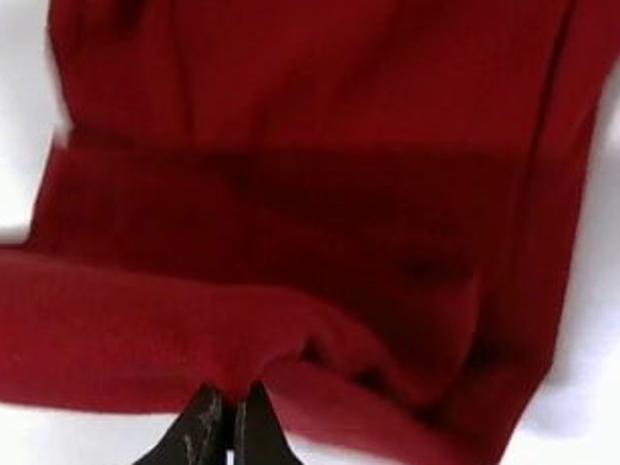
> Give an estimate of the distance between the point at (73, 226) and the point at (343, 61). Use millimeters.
156 millimetres
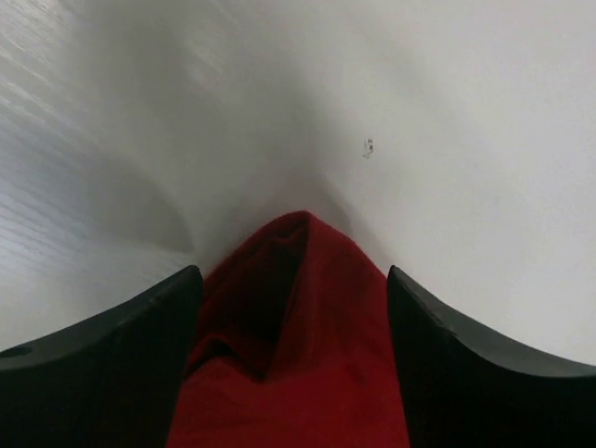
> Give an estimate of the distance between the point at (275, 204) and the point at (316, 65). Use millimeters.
52 millimetres
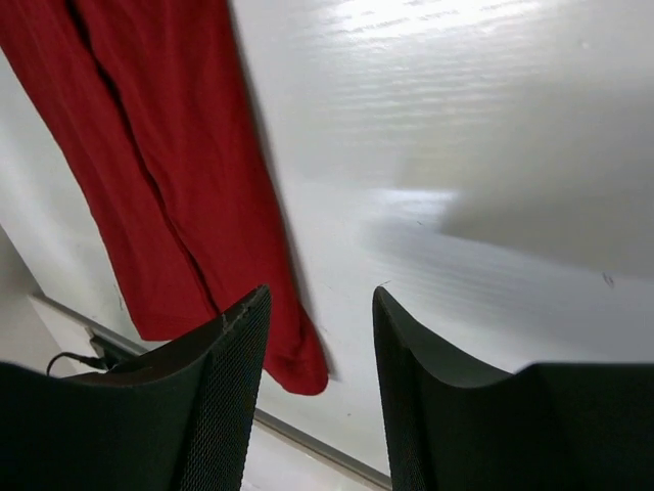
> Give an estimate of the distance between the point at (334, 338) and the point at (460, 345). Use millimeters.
78 millimetres
